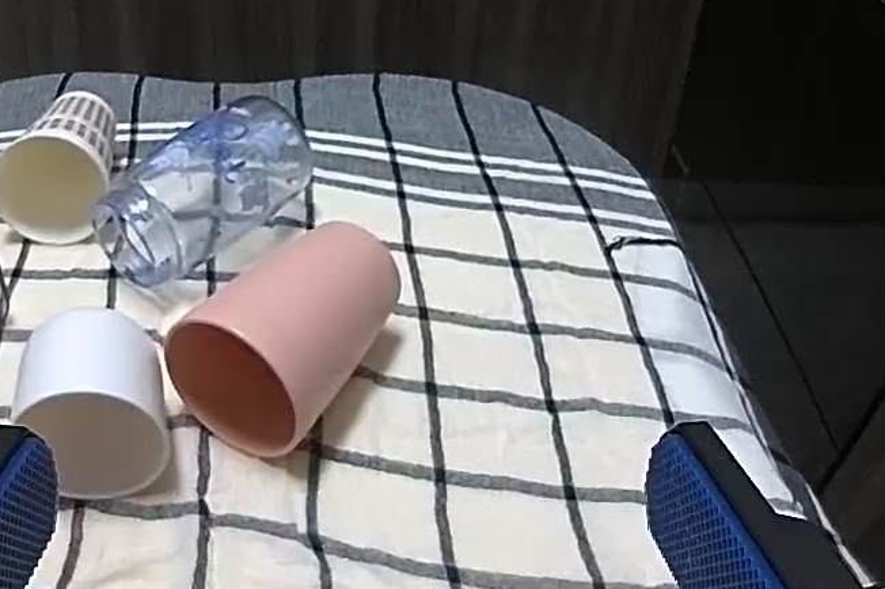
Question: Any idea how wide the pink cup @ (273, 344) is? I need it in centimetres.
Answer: 6.6 cm

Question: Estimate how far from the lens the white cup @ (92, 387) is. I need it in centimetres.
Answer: 31.7 cm

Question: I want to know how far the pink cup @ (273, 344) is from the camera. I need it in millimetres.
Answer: 339 mm

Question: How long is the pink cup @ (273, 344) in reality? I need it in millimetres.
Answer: 121 mm

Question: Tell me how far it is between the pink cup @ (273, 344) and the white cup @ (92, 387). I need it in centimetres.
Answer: 7.6 cm

